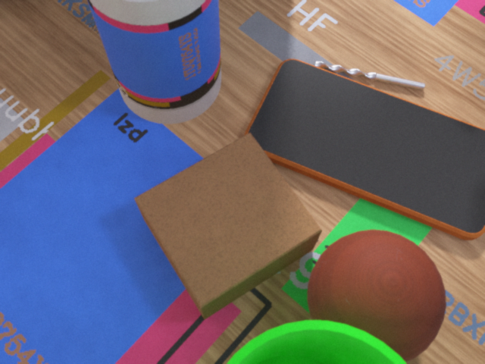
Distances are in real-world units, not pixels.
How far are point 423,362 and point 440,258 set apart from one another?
0.055 metres

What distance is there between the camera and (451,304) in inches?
10.99

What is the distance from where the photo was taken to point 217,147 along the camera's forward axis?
313mm

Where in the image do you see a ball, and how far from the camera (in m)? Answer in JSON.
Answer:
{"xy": [380, 290], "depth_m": 0.220}

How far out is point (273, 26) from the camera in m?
0.349

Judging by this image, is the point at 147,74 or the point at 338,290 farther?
the point at 147,74

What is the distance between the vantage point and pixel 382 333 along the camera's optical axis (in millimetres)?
219

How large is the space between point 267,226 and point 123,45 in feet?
0.362

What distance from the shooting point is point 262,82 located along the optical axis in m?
0.332

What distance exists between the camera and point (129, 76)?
28.0 centimetres

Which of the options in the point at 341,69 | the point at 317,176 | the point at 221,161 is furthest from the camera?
the point at 341,69

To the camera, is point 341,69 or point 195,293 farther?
point 341,69

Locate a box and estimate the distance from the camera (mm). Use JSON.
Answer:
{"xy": [228, 224], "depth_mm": 258}

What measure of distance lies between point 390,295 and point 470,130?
5.50 inches

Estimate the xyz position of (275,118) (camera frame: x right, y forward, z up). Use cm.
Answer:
(1.9, 31.2, 3.7)

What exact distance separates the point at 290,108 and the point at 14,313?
186 mm

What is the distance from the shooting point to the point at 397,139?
308 millimetres

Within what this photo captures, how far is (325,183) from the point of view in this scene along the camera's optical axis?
0.303 m

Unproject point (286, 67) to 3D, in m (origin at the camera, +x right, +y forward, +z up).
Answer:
(0.027, 0.326, 0.069)
